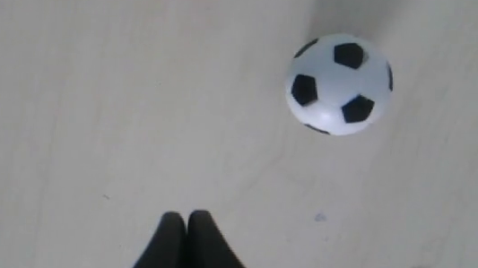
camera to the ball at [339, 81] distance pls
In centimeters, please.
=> Around 14.1 centimeters.
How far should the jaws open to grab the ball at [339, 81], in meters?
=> The ball at [339, 81]: about 0.033 meters.
